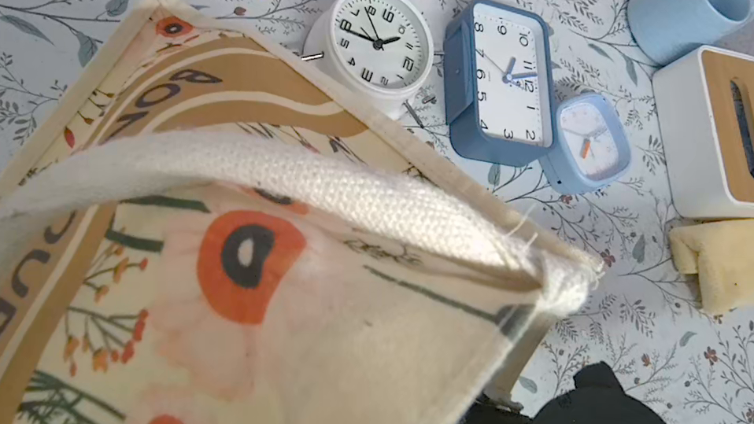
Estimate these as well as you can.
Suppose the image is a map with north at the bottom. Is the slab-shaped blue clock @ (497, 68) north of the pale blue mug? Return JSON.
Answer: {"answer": "yes"}
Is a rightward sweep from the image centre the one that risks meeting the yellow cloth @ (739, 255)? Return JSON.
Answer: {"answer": "yes"}
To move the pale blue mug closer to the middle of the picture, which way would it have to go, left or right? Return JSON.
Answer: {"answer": "left"}
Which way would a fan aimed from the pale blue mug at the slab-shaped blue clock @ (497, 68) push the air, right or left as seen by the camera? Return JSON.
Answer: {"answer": "left"}
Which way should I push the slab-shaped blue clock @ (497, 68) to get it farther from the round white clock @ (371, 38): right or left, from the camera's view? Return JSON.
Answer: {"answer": "right"}
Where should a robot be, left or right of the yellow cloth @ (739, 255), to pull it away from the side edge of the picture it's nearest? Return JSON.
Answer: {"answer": "left"}
